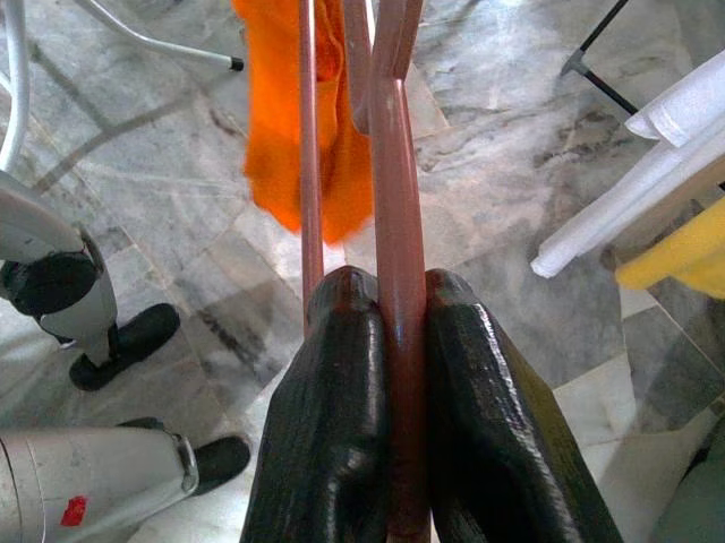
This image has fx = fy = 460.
Is the surface at <377, 76> nearer than 150 millimeters to the camera or not? Yes or no?
=> yes
Where along the depth axis is the surface at <178, 318>, counting from the camera (mm)? Leave out the unit.
=> 767
Of the surface at <705, 27> and the surface at <213, 380>, which is a longer way from the camera?
=> surface at <705, 27>
